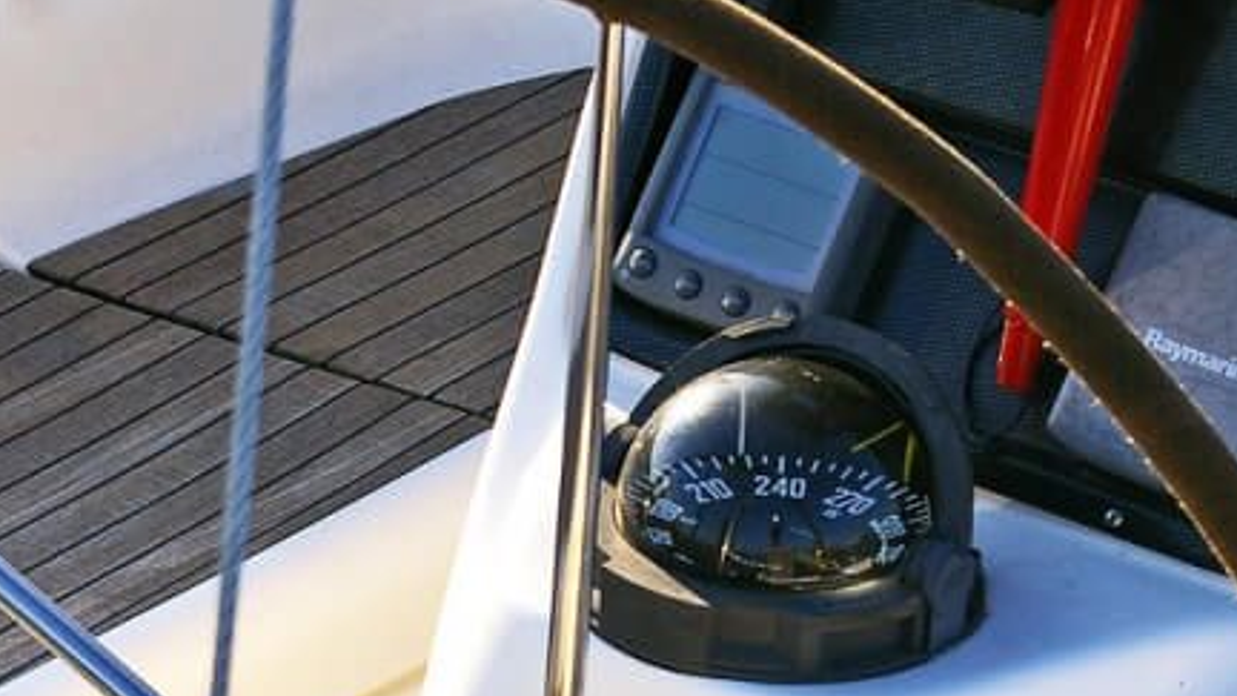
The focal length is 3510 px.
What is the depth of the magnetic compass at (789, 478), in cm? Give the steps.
Edges: (597, 504), (972, 504)
Real span ≈ 16.0 cm
Span in the image = 972 − 597 = 375 px
Distance from the camera = focal length × real span / span in the image = 3510 × 16.0 / 375 = 149.8 cm
